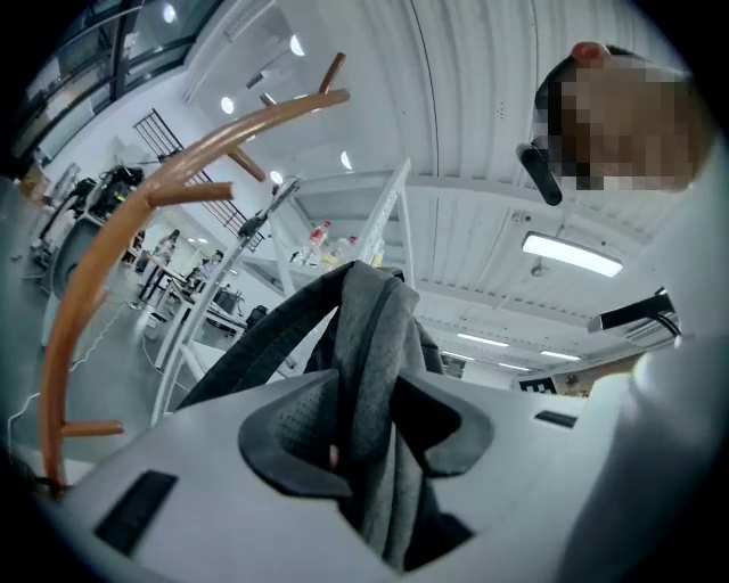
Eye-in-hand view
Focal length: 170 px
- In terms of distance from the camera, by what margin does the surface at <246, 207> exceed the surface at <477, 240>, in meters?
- 2.5 m
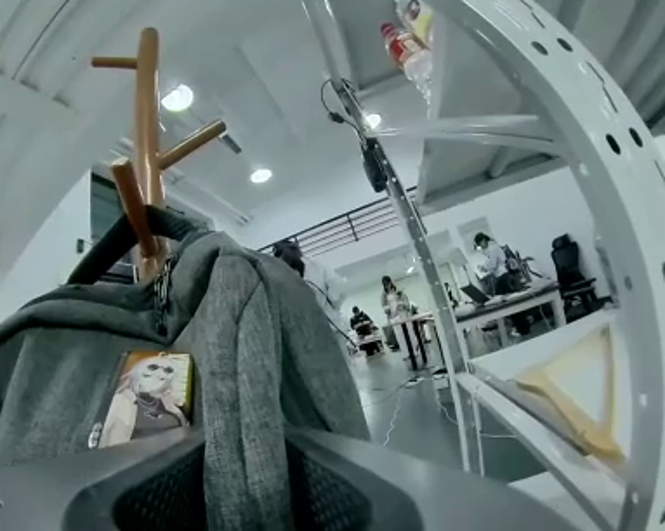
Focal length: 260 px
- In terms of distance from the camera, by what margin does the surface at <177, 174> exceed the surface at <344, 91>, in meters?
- 3.1 m
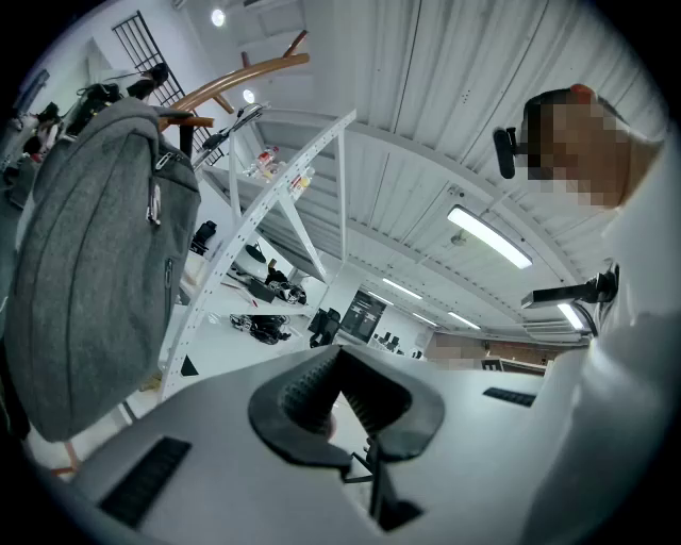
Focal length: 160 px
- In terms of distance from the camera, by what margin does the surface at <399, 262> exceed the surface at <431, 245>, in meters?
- 1.1 m
